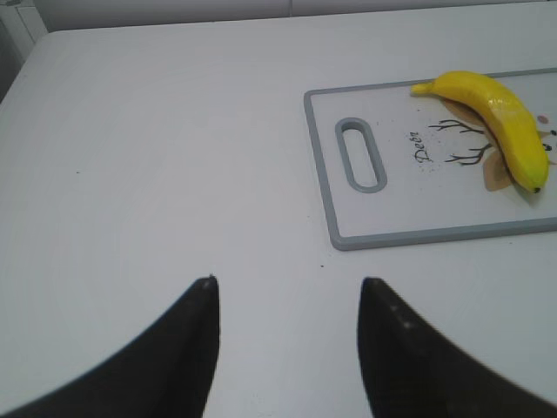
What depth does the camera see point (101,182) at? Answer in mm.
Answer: 451 mm
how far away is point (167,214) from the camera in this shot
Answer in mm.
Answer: 421 mm
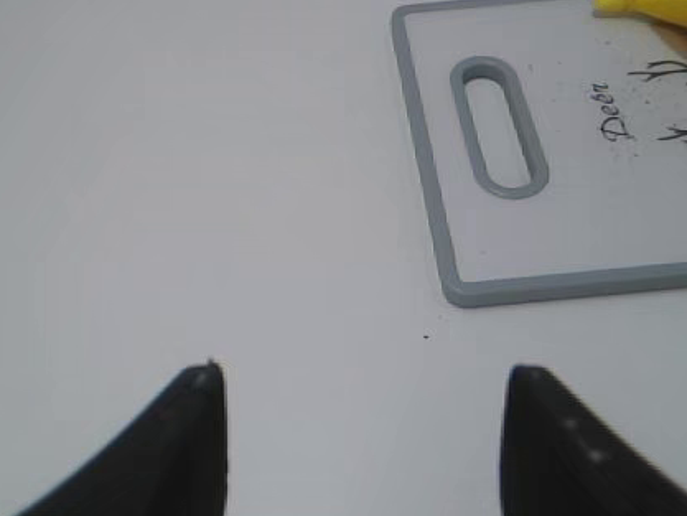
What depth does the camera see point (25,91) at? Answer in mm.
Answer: 494 mm
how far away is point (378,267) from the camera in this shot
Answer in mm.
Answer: 406 mm
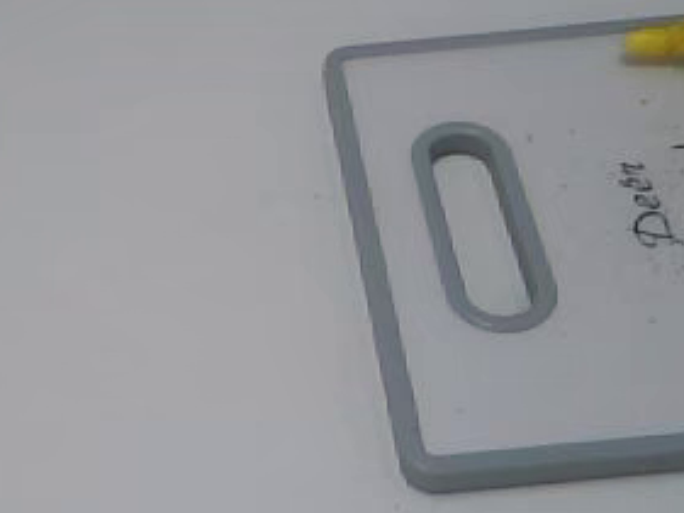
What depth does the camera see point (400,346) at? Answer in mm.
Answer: 420 mm
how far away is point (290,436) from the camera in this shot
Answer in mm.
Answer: 401 mm
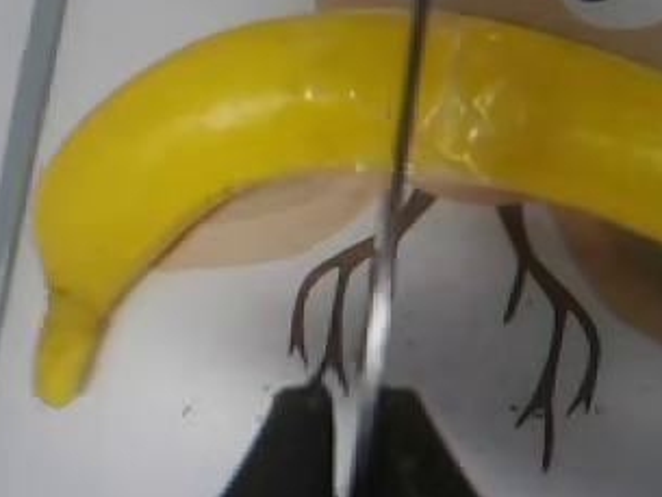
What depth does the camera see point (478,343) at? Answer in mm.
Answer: 239 mm
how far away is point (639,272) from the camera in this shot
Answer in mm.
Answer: 235 mm
